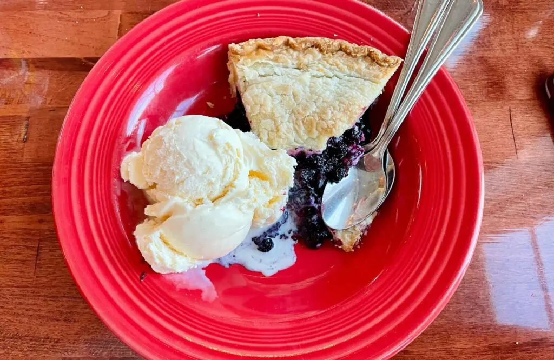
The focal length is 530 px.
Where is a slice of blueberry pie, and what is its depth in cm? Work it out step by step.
Pixel: (309, 114)
Endpoints: (295, 39), (343, 248)
Size in the image = √((343 - 295)² + (248 - 39)²) = 214 px
True size ≈ 11.8 cm
Depth = focal length × true size / size in the image = 530 × 11.8 / 214 = 29.2 cm
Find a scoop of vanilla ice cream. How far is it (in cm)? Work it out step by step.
Pixel: (205, 190)
Endpoints: (135, 231), (281, 150)
Size in the image = √((281 - 135)² + (231 - 150)²) = 167 px
True size ≈ 8.3 cm
Depth = focal length × true size / size in the image = 530 × 8.3 / 167 = 26.3 cm
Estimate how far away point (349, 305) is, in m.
0.268
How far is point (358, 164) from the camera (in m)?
0.298
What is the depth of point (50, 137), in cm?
29.9
